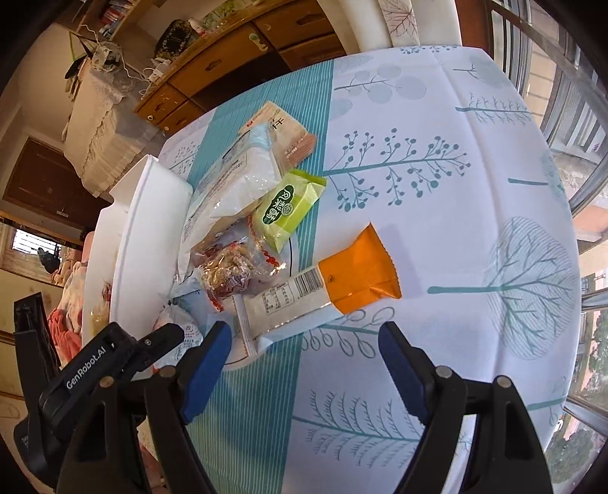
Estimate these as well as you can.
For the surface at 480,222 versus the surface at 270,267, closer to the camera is the surface at 480,222.
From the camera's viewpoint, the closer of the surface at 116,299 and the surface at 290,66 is the surface at 116,299.
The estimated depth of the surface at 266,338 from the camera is 17.1 cm.
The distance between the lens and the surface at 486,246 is 12.2 cm.
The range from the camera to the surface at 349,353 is 15.2 cm.
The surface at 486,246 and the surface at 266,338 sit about 17.5 cm from each other.
